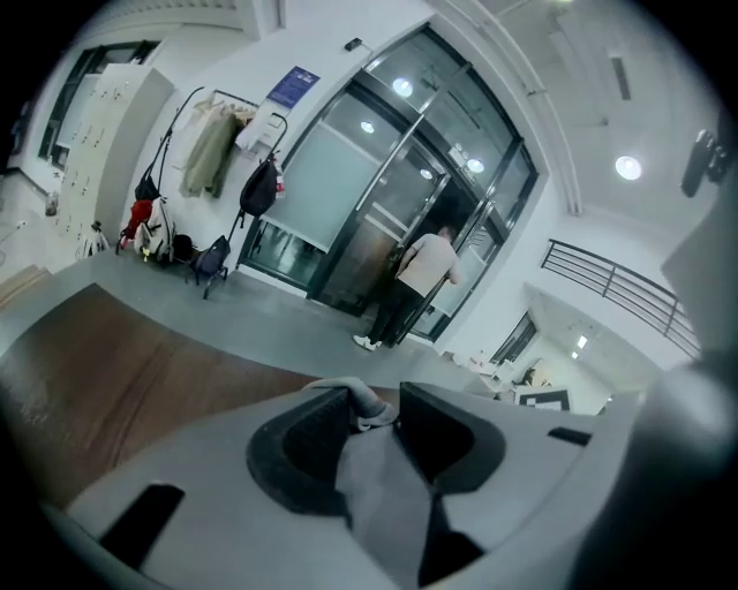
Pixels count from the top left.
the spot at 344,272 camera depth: 2.2 metres.
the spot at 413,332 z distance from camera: 3.1 metres.
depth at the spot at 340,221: 1.9 metres.
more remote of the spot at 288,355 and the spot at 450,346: The spot at 450,346.
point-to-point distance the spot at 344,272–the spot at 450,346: 2.4 metres.
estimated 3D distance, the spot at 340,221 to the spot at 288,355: 1.5 metres.
